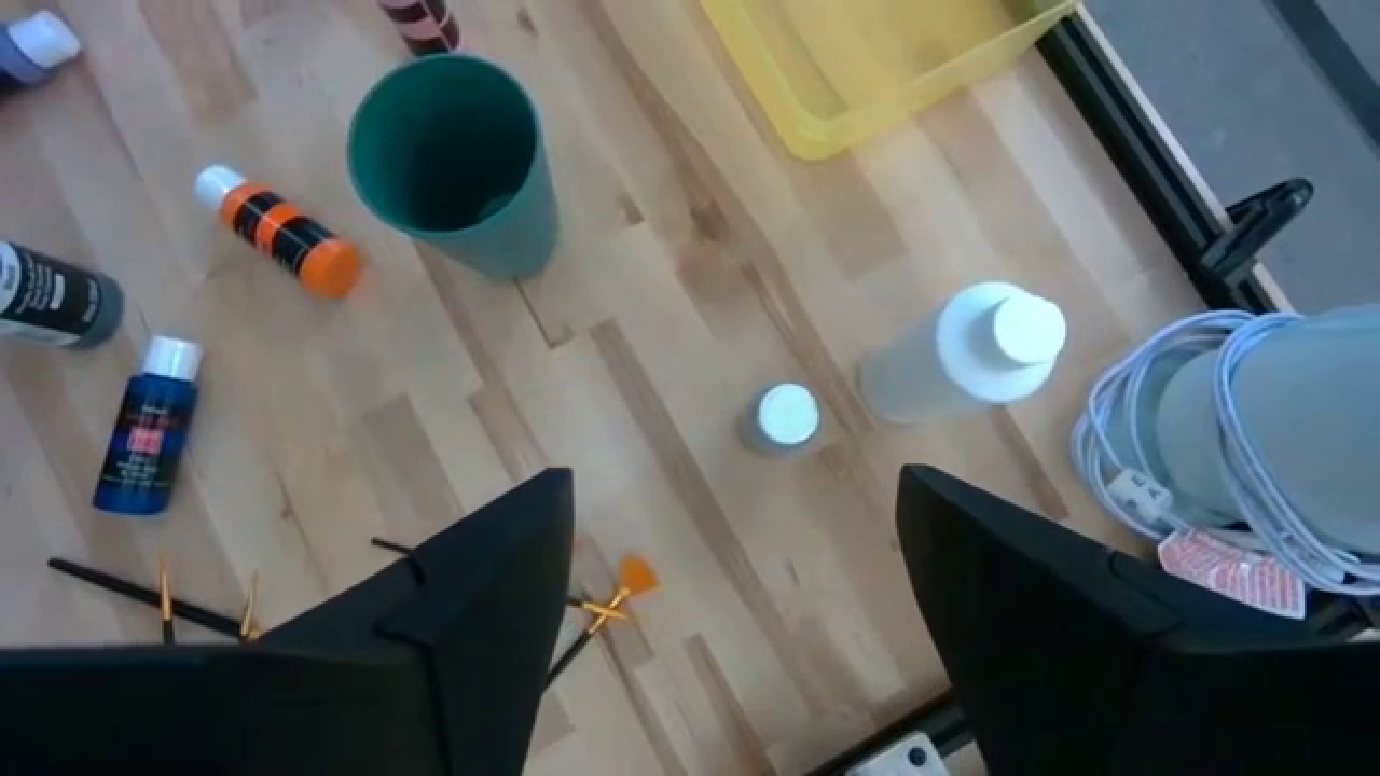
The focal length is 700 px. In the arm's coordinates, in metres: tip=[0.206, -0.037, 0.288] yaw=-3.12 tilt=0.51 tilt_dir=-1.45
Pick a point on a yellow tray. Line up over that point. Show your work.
Yellow tray: at (850, 63)
Spot straight below the gripper: (733, 492)
Gap right in the picture ≈ 0.077 m
Gap up in the picture ≈ 0.266 m
Picture right, in the arm's axes = (cos(yaw), sin(yaw)) = (cos(-3.12), sin(-3.12)) = (-1.000, -0.022)
Picture up, in the arm's axes = (-sin(yaw), cos(yaw)) = (0.022, -1.000)
Move = gap right * picture right + gap up * picture up = 0.077 * (-1.000, -0.022) + 0.266 * (0.022, -1.000) = (-0.071, -0.268) m
Goal = tip + move = (0.206, -0.037) + (-0.071, -0.268) = (0.135, -0.305) m
Length of the move = sqrt((-0.071)^2 + (-0.268)^2) = 0.277 m
Lined up before the move (within 0.02 m)? 0.277 >= 0.02, so no
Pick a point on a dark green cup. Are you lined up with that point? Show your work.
Dark green cup: at (447, 158)
Spot straight below the gripper: (733, 492)
Gap right in the picture ≈ -0.152 m
Gap up in the picture ≈ 0.177 m
Picture right, in the arm's axes = (cos(yaw), sin(yaw)) = (cos(-3.12), sin(-3.12)) = (-1.000, -0.022)
Picture up, in the arm's axes = (-sin(yaw), cos(yaw)) = (0.022, -1.000)
Move = gap right * picture right + gap up * picture up = -0.152 * (-1.000, -0.022) + 0.177 * (0.022, -1.000) = (0.156, -0.174) m
Goal = tip + move = (0.206, -0.037) + (0.156, -0.174) = (0.362, -0.211) m
Length of the move = sqrt(0.156^2 + (-0.174)^2) = 0.234 m
Lined up (within 0.02 m)? 0.234 >= 0.02, so no
